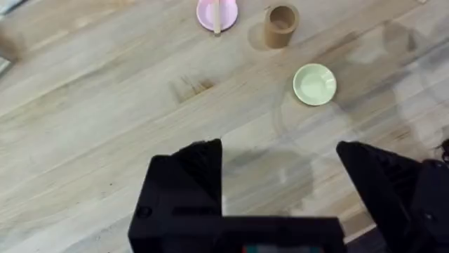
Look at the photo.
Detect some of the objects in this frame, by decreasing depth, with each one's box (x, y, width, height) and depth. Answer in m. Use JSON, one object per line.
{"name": "pink plate", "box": [196, 0, 42, 31], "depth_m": 0.497}
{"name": "wooden stick", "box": [213, 0, 8, 37], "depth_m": 0.495}
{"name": "light green bowl", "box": [293, 64, 44, 42], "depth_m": 0.478}
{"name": "brown cardboard tube", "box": [264, 4, 36, 44], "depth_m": 0.467}

